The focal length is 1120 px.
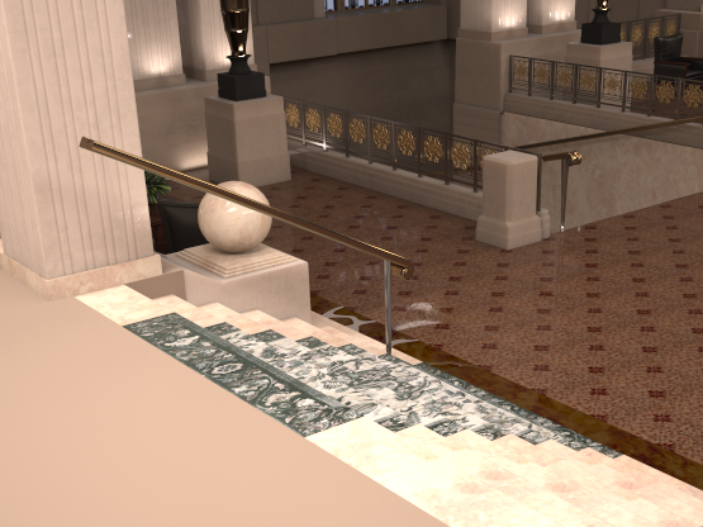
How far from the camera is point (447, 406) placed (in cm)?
598

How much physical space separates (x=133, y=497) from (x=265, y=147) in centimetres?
900

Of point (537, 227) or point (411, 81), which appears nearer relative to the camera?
point (537, 227)

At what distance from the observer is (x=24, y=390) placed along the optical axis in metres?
5.42

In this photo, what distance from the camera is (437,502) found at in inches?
167

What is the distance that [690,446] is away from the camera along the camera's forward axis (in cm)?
664

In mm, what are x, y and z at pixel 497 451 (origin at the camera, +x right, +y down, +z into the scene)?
(688, 884, 5190)

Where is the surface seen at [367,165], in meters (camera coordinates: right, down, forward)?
(0.19, -1.09, 12.84)

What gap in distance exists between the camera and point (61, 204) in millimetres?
6599

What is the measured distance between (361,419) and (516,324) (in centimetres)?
391

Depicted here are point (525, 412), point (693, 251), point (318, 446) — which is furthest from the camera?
point (693, 251)

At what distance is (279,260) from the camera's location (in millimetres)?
7675

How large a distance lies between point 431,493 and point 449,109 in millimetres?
22237

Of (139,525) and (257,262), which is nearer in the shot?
(139,525)

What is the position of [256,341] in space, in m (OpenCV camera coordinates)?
(-0.54, 0.44, 6.30)

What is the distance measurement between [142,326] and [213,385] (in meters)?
0.97

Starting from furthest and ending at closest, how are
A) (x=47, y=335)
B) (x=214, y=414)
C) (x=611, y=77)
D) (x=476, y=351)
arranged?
(x=611, y=77) > (x=476, y=351) > (x=47, y=335) > (x=214, y=414)

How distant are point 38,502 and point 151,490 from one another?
441 millimetres

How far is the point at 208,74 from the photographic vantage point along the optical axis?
14256 mm

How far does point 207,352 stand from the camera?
19.0 feet

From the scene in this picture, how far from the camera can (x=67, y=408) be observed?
5.20 meters

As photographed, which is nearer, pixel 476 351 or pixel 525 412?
pixel 525 412

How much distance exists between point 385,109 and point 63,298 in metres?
18.8
